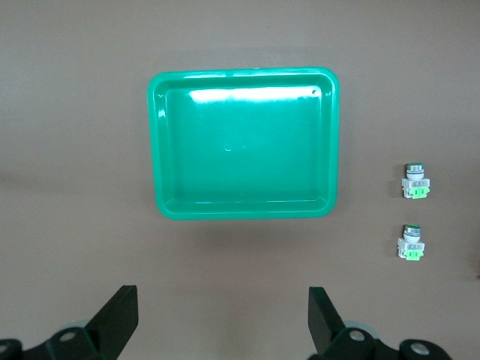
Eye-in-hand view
Query: From the wrist camera, does the green tray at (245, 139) show up left or right of the gripper?
Result: right
